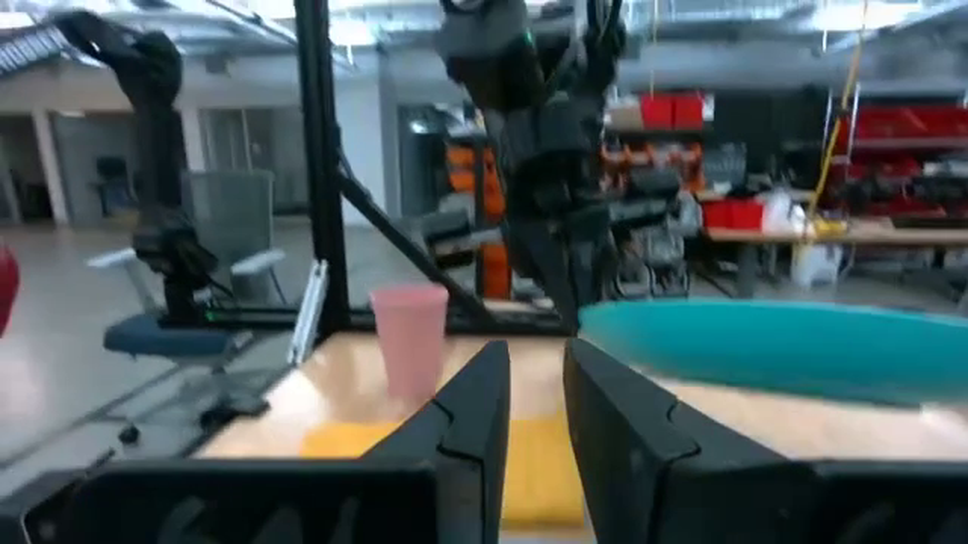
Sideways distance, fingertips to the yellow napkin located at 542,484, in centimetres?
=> 3.0 right
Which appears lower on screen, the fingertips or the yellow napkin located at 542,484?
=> the yellow napkin located at 542,484
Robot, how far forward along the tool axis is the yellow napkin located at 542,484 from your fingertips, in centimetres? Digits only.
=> 18.8
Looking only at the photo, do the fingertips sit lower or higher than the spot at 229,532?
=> higher
